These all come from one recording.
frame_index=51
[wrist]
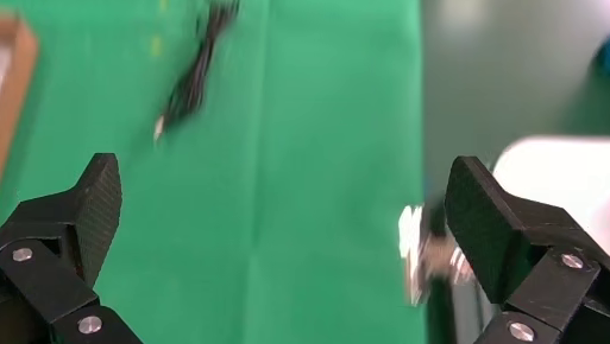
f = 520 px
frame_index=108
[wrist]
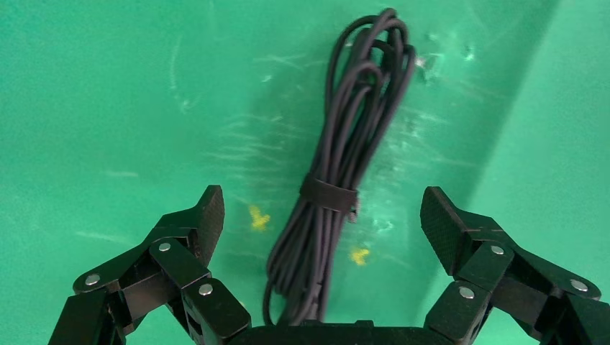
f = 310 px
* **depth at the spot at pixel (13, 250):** 19.2 cm.
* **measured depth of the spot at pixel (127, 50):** 17.1 cm.
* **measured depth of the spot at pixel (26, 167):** 18.3 cm.
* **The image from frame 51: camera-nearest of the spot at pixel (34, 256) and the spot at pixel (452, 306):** The spot at pixel (34, 256).
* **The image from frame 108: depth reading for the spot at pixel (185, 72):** 17.2 cm.
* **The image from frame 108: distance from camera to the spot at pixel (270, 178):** 18.1 cm.
